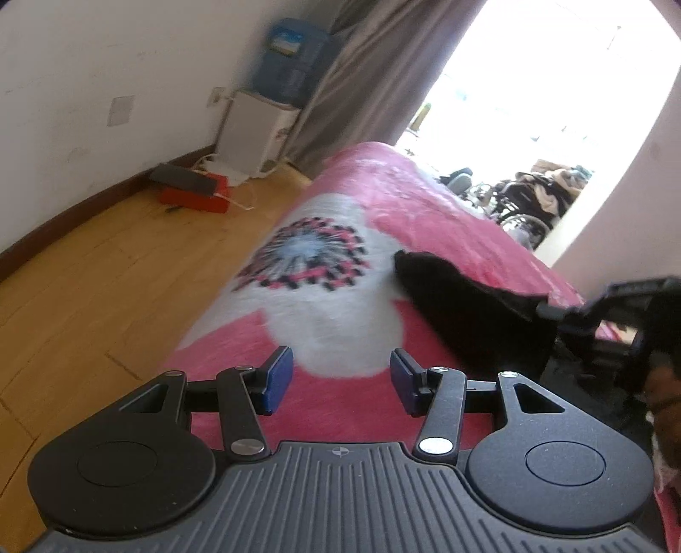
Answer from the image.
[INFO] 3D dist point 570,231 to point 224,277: 1.89 meters
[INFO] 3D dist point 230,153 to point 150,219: 0.59 meters
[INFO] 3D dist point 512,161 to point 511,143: 0.34 meters
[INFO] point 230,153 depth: 1.32 meters
